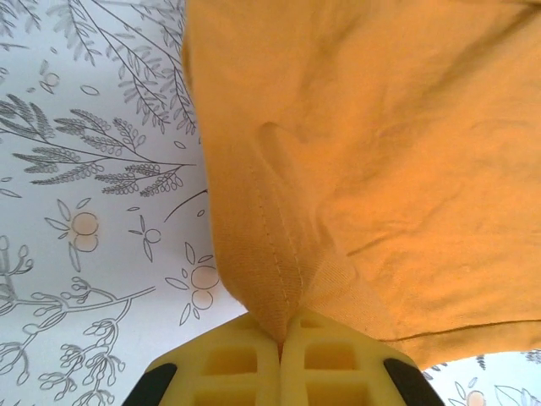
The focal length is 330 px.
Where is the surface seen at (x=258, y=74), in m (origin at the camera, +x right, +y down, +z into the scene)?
(-0.007, -0.062, 0.159)

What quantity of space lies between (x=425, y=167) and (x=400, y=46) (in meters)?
0.067

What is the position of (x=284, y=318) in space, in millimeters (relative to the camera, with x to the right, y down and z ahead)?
(3, 29, 82)

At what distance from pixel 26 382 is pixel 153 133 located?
117mm

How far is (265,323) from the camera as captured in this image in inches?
3.11

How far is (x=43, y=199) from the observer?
0.466ft

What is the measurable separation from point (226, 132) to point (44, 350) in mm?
120

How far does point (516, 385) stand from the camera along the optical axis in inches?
6.87

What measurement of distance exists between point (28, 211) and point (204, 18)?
0.391ft

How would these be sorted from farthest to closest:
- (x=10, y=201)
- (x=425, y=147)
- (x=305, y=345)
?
(x=425, y=147), (x=10, y=201), (x=305, y=345)

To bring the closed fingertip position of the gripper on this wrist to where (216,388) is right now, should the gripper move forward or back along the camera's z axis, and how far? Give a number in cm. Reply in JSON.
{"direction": "back", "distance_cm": 3.5}

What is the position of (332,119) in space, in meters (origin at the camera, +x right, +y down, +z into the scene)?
(0.029, -0.042, 0.164)

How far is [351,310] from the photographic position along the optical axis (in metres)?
0.155

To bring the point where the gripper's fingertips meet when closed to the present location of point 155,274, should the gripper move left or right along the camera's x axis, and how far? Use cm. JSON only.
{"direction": "left", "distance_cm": 5.5}

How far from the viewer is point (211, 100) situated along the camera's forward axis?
152 mm

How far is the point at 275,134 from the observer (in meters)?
0.156

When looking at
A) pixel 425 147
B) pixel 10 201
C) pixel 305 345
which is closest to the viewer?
pixel 305 345

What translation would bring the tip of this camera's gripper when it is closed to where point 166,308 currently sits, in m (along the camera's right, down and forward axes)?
(-0.050, 0.013, 0.053)

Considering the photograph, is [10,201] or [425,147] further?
[425,147]

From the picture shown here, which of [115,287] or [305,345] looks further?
[115,287]

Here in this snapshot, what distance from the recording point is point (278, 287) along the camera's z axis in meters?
0.089

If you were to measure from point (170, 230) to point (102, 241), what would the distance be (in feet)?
0.096

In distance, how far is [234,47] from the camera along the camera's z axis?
158mm

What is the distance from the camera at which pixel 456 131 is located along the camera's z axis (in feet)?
0.582

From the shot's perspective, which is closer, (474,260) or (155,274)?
(155,274)

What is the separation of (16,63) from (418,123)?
0.194 meters

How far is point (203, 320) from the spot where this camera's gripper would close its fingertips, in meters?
0.068
